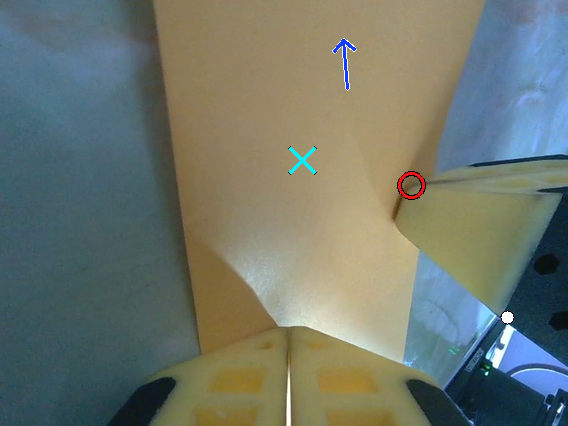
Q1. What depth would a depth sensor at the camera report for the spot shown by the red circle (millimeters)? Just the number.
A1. 117

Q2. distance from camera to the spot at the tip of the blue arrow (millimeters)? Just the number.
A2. 71

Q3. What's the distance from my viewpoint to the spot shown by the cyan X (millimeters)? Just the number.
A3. 75

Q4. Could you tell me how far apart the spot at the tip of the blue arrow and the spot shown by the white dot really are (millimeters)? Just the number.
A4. 83

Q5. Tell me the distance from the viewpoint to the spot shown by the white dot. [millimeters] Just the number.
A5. 94

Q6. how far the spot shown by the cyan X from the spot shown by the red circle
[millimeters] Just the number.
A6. 58

